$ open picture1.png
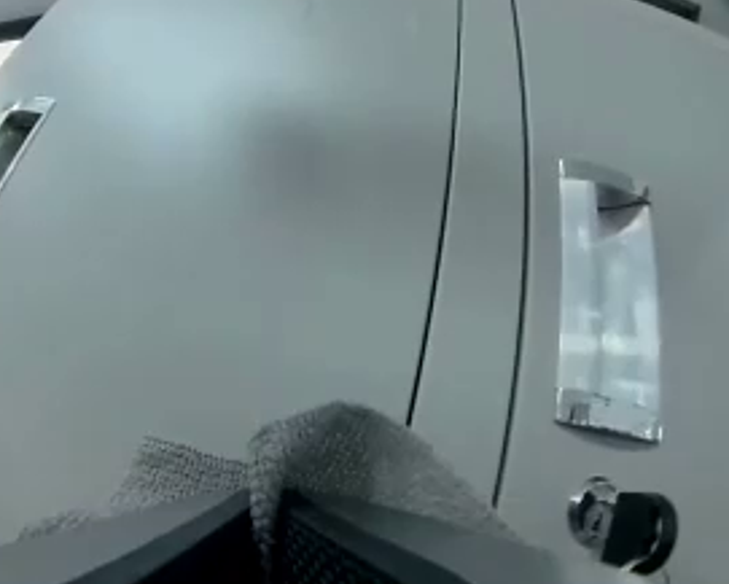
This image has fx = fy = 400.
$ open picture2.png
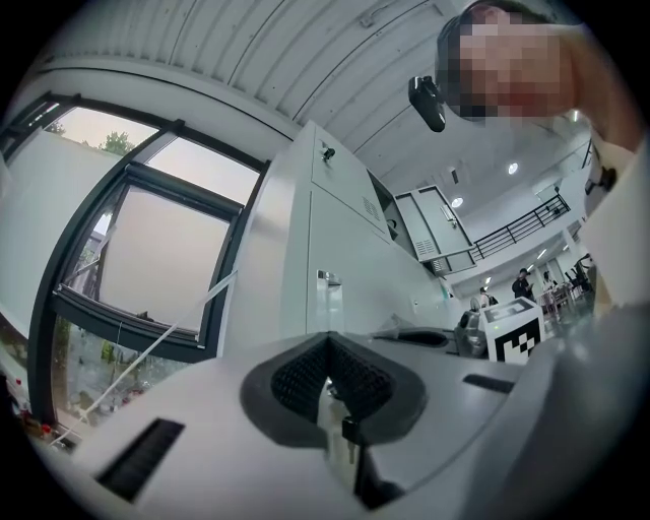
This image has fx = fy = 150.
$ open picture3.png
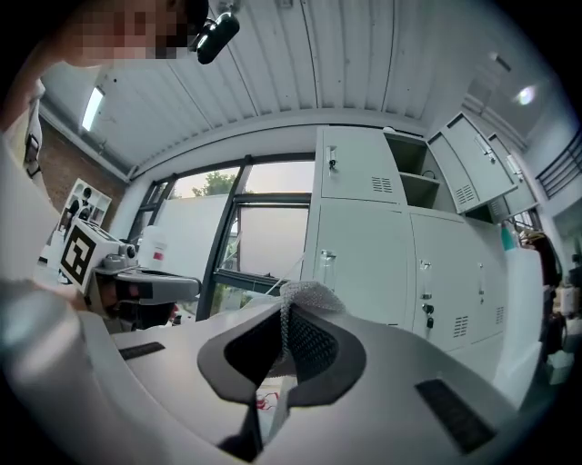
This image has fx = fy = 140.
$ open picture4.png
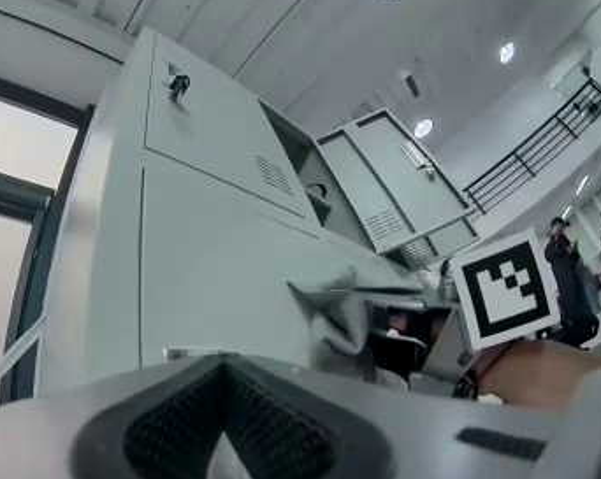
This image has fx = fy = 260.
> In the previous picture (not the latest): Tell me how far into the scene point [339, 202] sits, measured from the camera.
0.412 metres
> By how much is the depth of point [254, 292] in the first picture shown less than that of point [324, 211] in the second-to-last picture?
0.277 metres
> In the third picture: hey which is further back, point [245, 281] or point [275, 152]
point [275, 152]
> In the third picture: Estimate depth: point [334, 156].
0.483 metres
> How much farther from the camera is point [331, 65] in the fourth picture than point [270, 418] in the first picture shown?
1.628 metres
